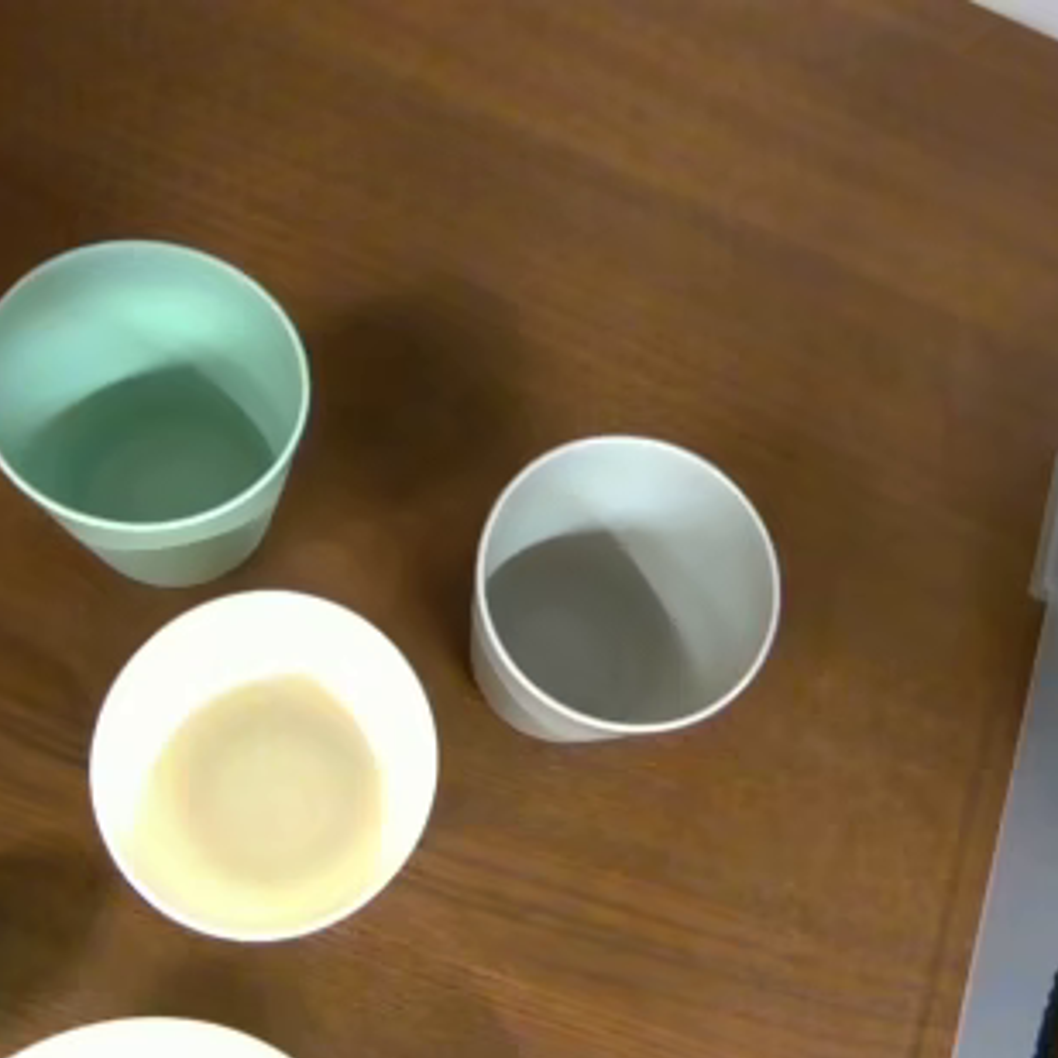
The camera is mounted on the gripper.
For a grab at the centre of this view, which way would the grab be too far relative to the pale green cup, left or right? Answer: Right
Would the pale green cup get closer to the centre if the camera's view shifted right? Answer: No
